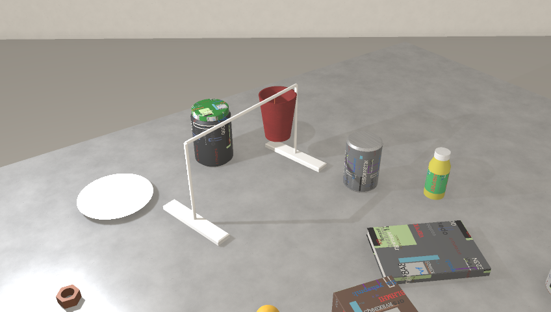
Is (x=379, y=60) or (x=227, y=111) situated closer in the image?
(x=227, y=111)

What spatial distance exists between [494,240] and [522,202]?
0.147 m

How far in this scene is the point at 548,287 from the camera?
83.1 centimetres

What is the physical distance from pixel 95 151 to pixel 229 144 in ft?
1.092

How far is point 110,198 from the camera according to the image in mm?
1041

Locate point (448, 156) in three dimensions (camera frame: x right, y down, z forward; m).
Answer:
(0.338, 0.001, 0.987)

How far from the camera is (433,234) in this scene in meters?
0.925

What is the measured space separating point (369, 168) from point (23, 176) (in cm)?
75.4

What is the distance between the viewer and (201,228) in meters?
0.952

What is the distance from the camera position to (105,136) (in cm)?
125.5

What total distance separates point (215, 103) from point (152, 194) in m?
0.244

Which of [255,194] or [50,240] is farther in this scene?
[255,194]

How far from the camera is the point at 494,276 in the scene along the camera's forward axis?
864mm

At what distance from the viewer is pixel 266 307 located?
2.500ft

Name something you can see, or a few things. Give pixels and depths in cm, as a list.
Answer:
- jar [217, 140]: 109.9 cm
- bottle [438, 174]: 100.4 cm
- nut [66, 293]: 83.0 cm
- book [427, 252]: 88.8 cm

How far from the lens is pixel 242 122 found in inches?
51.46

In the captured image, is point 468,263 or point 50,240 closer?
point 468,263

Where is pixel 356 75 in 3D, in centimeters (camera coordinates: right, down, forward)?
(24.8, -24.8, 154.4)
